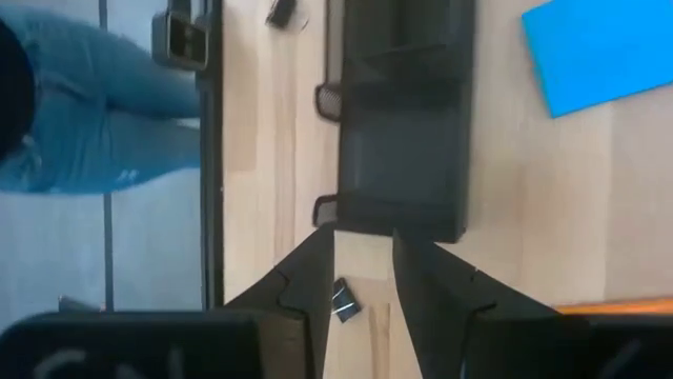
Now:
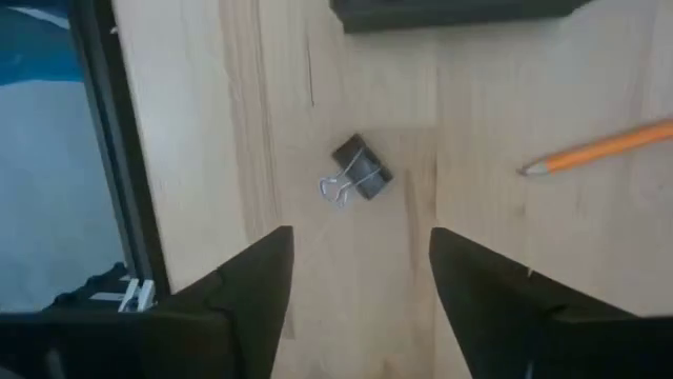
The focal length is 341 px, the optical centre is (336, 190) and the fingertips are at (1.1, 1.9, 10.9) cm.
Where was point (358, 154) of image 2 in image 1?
[341, 290]
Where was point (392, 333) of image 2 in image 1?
out of view
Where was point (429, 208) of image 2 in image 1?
[385, 335]
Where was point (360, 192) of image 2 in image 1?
[339, 317]
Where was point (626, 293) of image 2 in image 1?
out of view
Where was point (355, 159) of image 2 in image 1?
[339, 293]
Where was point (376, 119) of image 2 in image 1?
[354, 271]
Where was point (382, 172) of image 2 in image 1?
[355, 305]
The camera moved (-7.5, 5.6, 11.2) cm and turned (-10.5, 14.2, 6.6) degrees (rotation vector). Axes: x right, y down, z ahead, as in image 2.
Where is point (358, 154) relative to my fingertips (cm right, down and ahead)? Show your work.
In image 1: (341, 290)
Lens distortion: small
With the camera's turn undone = (341, 290) rotated by (10.5, -14.2, -6.6) degrees = (264, 230)
Disparity in x = 264 - 358 = -94 px
Pixels from centre = 264 - 336 = -72 px
Depth = (focal length * move right - pixels from centre * move ahead) / disparity = (341 * (-7.5) - (-72) * 11.2) / (-94) = (-2557.5 - (-806.4)) / (-94) = -1751.1 / (-94) = 18.6 cm
Right of the camera = (x - centre x) * depth / focal length = (358 - 336) * 18.6 / 341 = 1.2 cm
Down from the camera = (y - centre y) * depth / focal length = (154 - 190) * 18.6 / 341 = -2.0 cm
Offset = (right, down, depth) - fingertips = (1.2, -2.0, 18.6) - (1.1, 1.9, 10.9) = (0.1, -3.9, 7.7) cm
Would the fingertips close on that exact spot? no
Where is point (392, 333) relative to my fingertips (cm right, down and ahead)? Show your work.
In image 1: out of view, so can't triangulate
Depth ~ 21.0 cm
Right of the camera = (x - centre x) * depth / focal length = (392 - 336) * 21.0 / 341 = 3.4 cm
Down from the camera = (y - centre y) * depth / focal length = (333 - 190) * 21.0 / 341 = 8.8 cm
Offset = (right, down, depth) - fingertips = (3.4, 8.8, 21.0) - (1.1, 1.9, 10.9) = (2.3, 6.9, 10.1) cm
Would the fingertips close on that exact spot? no
